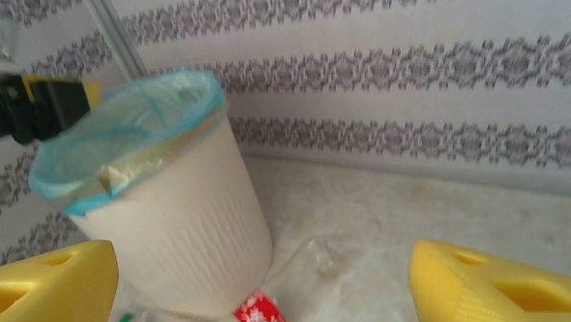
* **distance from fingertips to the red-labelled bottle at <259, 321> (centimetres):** 43.4
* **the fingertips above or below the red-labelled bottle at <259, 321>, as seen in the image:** above
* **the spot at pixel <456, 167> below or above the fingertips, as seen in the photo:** above
